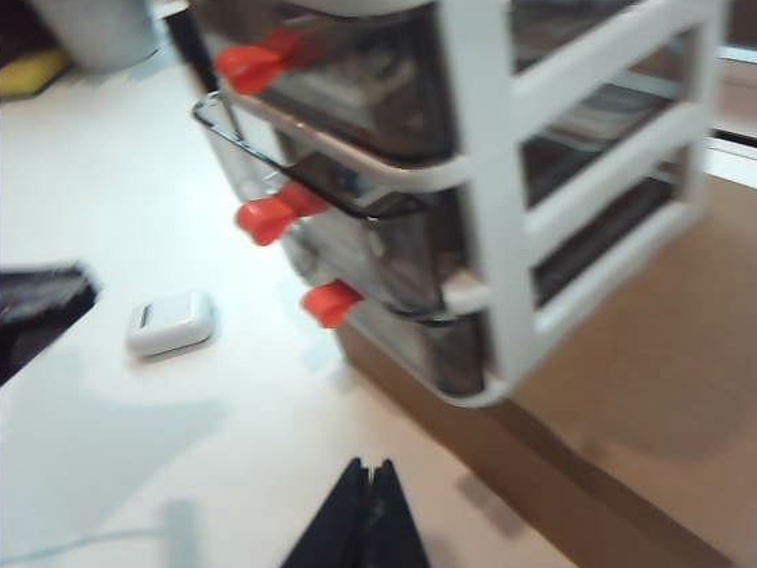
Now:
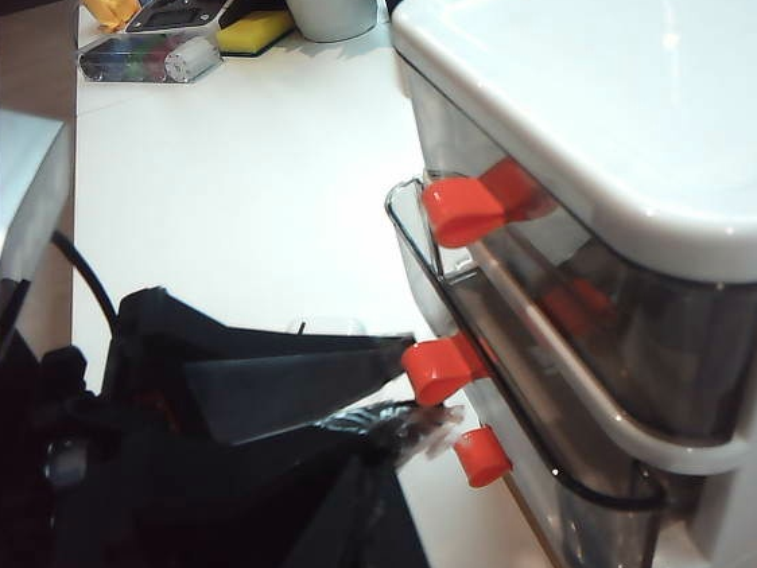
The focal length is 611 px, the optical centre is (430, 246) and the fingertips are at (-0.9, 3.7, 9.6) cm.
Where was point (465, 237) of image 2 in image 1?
[256, 84]
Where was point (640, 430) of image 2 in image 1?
[403, 168]
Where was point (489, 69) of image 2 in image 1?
out of view
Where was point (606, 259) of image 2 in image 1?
[343, 37]
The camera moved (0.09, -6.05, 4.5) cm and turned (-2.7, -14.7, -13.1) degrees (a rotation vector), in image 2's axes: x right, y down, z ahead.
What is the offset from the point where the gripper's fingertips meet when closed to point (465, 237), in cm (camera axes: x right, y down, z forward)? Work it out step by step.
Match in image 1: (256, 84)
Lens distortion: small
With the camera's turn undone = (256, 84) rotated by (2.7, 14.7, 13.1) degrees = (458, 41)
Parallax in y = 41 − 237 = -196 px
Pixels from centre = 41 − 246 = -205 px
Depth = (focal length × move down − pixels from centre × move ahead) ÷ parallax = (611 × (-6.05) − (-205) × 4.5) ÷ (-196) = (-3696.55 − (-922.5)) ÷ (-196) = -2774.05 ÷ (-196) = 14.2 cm
Right of the camera = (x − centre x) × depth ÷ focal length = (465 − 430) × 14.2 ÷ 611 = 0.8 cm
Down from the camera = (y − centre y) × depth ÷ focal length = (237 − 246) × 14.2 ÷ 611 = -0.2 cm
Offset = (right, down, depth) − fingertips = (0.8, -0.2, 14.2) − (-0.9, 3.7, 9.6) = (1.7, -3.9, 4.6) cm
Between the fingers? no
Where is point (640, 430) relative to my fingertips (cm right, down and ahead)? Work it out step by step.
Match in image 1: (403, 168)
Lens distortion: small
With the camera's turn undone = (403, 168) rotated by (2.7, 14.7, 13.1) degrees = (583, 150)
Parallax in y = 150 − 430 = -280 px
Pixels from centre = 150 − 246 = -96 px
Depth = (focal length × move down − pixels from centre × move ahead) ÷ parallax = (611 × (-6.05) − (-96) × 4.5) ÷ (-280) = (-3696.55 − (-432)) ÷ (-280) = -3264.55 ÷ (-280) = 11.7 cm
Right of the camera = (x − centre x) × depth ÷ focal length = (640 − 430) × 11.7 ÷ 611 = 4.0 cm
Down from the camera = (y − centre y) × depth ÷ focal length = (430 − 246) × 11.7 ÷ 611 = 3.5 cm
Offset = (right, down, depth) − fingertips = (4.0, 3.5, 11.7) − (-0.9, 3.7, 9.6) = (4.9, -0.2, 2.1) cm
Between the fingers? no
